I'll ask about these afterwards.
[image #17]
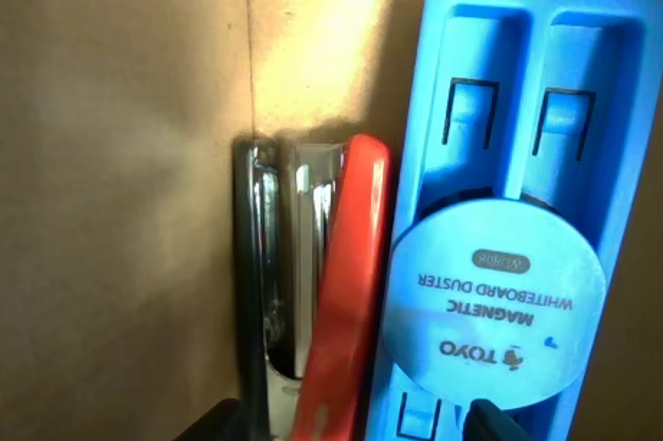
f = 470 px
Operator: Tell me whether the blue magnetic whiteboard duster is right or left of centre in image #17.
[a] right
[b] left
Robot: a
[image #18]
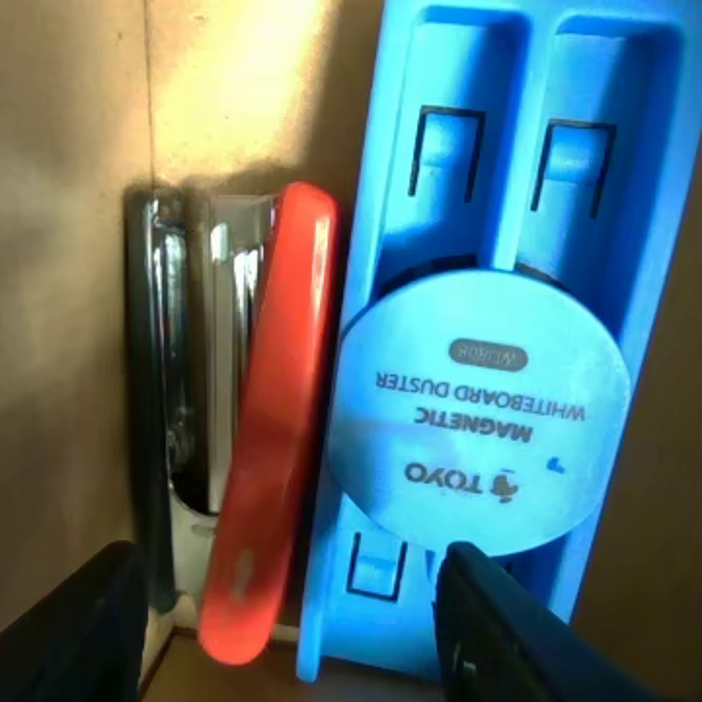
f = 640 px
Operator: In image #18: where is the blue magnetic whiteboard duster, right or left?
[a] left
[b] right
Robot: b
